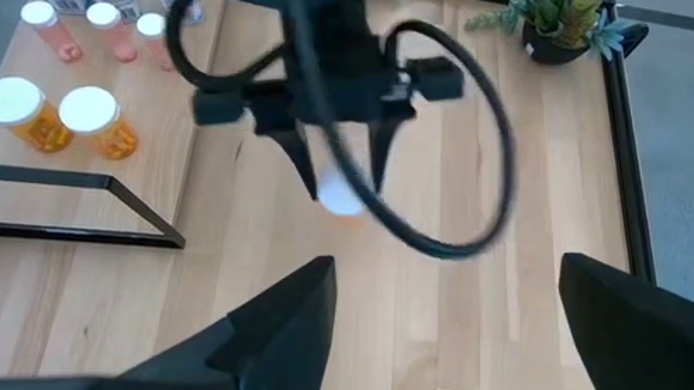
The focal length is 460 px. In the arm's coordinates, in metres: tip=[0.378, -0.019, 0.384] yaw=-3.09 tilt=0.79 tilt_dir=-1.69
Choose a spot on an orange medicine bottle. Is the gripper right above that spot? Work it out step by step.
Orange medicine bottle: at (92, 117)
Spot straight below the gripper: (354, 371)
Gap right in the image ~ -0.247 m
Gap up in the image ~ 0.198 m
Image right, in the arm's axes = (cos(yaw), sin(yaw)) = (cos(-3.09), sin(-3.09)) = (-0.999, -0.052)
Image up, in the arm's axes = (-sin(yaw), cos(yaw)) = (0.052, -0.999)
Move = gap right * image right + gap up * image up = -0.247 * (-0.999, -0.052) + 0.198 * (0.052, -0.999) = (0.257, -0.185) m
Target = tip + move = (0.378, -0.019) + (0.257, -0.185) = (0.635, -0.204) m
Length of the move = sqrt(0.257**2 + (-0.185)**2) = 0.317 m
Lined up (within 0.02 m)? 0.317 >= 0.02, so no
